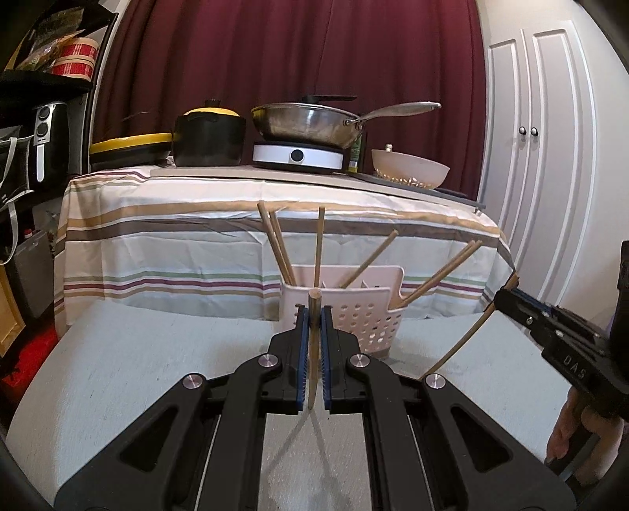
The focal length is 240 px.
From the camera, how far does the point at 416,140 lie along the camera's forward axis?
93.7 cm

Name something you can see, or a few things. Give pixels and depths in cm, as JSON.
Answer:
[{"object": "white holder", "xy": [366, 311], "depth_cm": 30.6}]

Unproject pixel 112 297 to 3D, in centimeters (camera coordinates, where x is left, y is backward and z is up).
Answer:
(49.8, -43.7, -10.7)

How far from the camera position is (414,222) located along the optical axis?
49.6cm

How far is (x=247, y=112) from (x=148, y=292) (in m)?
0.762

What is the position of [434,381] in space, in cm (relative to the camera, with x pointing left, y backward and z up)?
(-3.9, -6.3, -4.1)

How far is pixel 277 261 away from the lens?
0.258 meters

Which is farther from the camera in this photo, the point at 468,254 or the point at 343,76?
the point at 343,76

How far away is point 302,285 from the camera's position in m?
0.336

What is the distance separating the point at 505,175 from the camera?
2.610ft

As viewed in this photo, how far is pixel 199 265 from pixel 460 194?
2.597 feet

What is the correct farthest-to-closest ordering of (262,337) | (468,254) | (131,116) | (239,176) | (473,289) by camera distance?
1. (131,116)
2. (473,289)
3. (239,176)
4. (262,337)
5. (468,254)

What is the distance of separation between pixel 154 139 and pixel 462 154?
1121 mm

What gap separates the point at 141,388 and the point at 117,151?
0.581 metres

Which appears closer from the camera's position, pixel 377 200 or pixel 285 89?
pixel 377 200

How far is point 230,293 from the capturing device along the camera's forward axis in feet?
1.668

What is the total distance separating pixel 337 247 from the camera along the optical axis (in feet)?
1.633

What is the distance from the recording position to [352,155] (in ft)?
2.772
